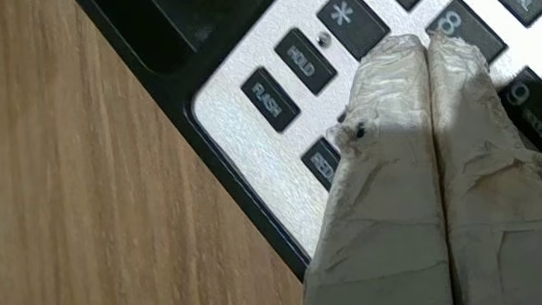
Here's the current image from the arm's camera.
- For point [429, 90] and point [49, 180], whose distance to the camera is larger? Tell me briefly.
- Of point [429, 90] and point [49, 180], the camera is farther from point [49, 180].
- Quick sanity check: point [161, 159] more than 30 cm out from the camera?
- No
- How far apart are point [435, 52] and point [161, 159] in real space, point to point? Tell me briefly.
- The vector from point [435, 52] to point [161, 159] has a length of 10.7 cm.
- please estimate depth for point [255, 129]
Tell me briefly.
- The range from the camera to point [255, 129] is 14.4 cm.
